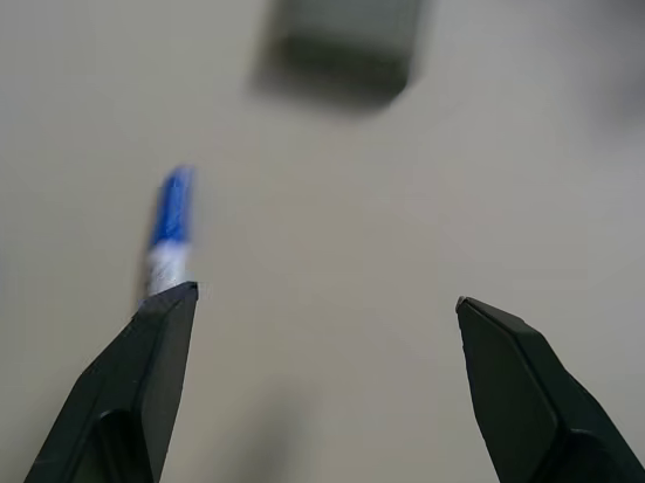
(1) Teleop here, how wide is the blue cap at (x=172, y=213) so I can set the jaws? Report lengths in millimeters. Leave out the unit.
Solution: 13
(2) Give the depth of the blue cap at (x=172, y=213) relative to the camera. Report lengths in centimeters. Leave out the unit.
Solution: 19.4
